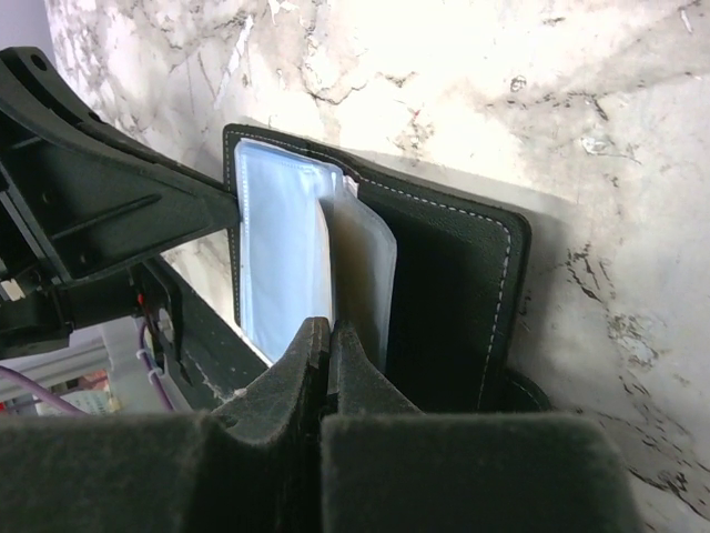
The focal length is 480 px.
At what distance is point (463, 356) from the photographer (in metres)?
0.14

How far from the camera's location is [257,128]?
0.677 feet

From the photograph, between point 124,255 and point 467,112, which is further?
point 124,255

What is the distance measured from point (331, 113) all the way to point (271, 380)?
107 millimetres

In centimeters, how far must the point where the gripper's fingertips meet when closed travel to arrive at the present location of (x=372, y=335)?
1.7

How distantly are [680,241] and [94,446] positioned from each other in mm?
103

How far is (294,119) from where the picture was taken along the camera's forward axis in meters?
0.19

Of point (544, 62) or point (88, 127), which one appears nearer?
point (544, 62)

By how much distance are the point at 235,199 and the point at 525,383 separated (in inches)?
5.84

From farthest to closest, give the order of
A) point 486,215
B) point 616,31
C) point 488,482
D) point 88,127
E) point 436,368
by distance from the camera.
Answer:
point 88,127 > point 436,368 > point 486,215 > point 616,31 > point 488,482

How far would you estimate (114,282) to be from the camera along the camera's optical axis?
407 mm

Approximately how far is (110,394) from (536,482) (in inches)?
36.15

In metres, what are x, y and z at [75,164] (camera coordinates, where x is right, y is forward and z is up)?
(-0.116, 0.198, 0.042)

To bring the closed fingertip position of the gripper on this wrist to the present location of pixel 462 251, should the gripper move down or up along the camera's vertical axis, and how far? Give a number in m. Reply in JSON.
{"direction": "up", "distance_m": 0.024}

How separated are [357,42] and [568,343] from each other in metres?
0.11

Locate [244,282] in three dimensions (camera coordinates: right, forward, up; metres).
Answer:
(-0.053, 0.231, -0.008)

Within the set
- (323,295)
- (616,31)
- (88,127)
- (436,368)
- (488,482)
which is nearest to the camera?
(488,482)

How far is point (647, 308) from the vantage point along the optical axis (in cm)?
10.1

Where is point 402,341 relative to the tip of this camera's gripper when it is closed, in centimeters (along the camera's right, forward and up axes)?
(2.2, 0.8, -0.5)

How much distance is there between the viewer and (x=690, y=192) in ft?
0.30

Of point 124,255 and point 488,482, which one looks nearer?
point 488,482

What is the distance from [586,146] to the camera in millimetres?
103

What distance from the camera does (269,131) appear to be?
20.1 centimetres

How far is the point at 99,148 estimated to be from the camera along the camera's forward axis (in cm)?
19.8

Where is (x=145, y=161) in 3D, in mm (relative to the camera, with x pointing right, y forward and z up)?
(-94, 216, 47)

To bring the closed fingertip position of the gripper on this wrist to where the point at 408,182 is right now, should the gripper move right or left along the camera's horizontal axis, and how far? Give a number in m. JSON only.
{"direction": "right", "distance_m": 0.023}

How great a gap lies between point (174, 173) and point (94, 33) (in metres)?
0.26
